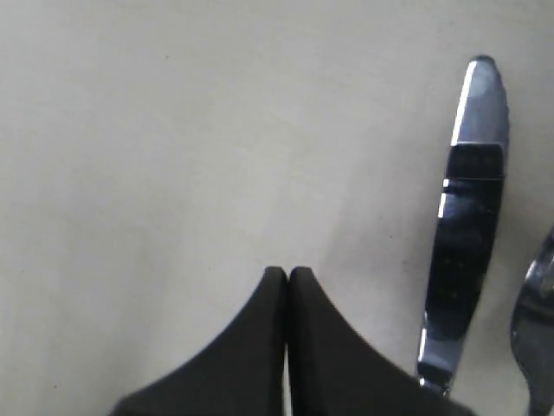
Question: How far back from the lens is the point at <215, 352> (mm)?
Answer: about 73 mm

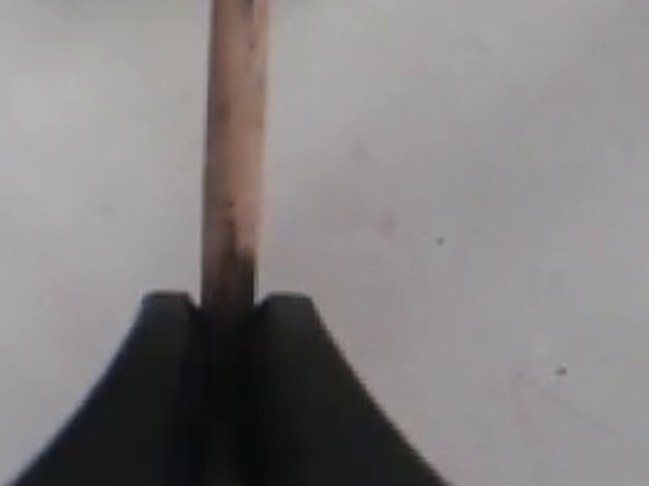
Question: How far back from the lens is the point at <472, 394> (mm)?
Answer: about 226 mm

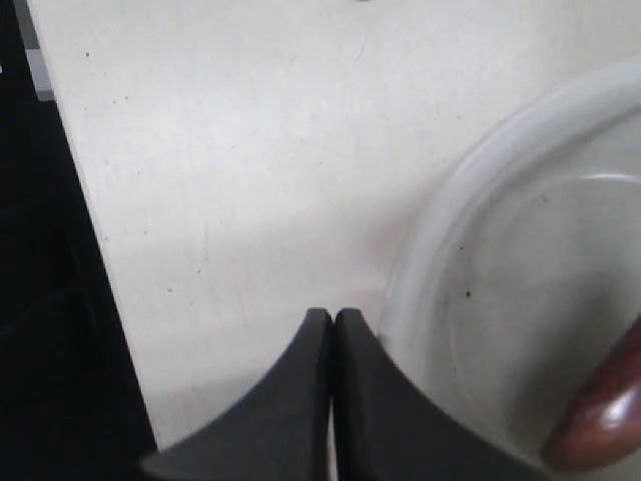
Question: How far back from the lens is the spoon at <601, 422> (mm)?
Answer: about 130 mm

